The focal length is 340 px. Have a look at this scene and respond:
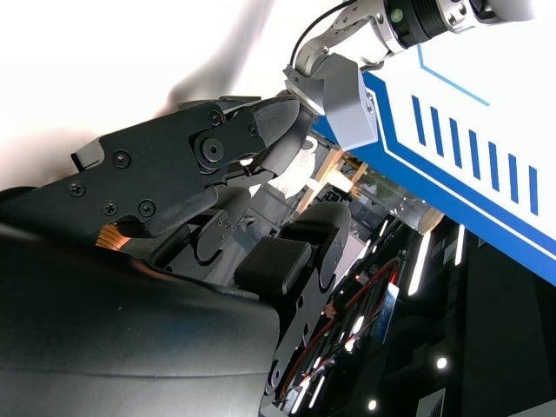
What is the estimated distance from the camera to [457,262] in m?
3.534

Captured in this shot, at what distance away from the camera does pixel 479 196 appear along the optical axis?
1.054m

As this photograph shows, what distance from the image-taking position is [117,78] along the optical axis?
0.804 feet

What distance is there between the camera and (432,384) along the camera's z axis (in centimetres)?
272.3

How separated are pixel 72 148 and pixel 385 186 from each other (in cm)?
133.2

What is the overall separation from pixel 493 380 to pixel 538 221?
186.9 cm

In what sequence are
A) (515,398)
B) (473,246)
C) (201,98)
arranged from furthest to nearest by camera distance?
(473,246) > (515,398) > (201,98)

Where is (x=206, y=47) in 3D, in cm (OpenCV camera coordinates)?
(-6.8, -15.0, 31.2)

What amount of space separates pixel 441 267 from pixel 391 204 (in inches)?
108.14

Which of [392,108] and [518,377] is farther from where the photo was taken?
[518,377]

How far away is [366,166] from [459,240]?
2.873m

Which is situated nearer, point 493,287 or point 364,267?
point 493,287

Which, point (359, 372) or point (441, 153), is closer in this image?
point (441, 153)

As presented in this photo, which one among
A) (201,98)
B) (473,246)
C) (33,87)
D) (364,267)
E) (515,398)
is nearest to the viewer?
(33,87)

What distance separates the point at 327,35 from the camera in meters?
0.342

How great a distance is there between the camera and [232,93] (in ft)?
1.341

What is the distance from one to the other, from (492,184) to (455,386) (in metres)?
2.151

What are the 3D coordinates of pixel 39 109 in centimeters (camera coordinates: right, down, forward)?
(-14.8, -6.2, 20.7)

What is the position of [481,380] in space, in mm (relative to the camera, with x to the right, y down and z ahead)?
(1416, 1191, 2382)

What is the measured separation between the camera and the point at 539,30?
2.436 feet

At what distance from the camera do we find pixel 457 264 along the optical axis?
351.0cm

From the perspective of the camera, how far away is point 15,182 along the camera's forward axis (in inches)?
8.74

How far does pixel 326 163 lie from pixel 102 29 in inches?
43.13
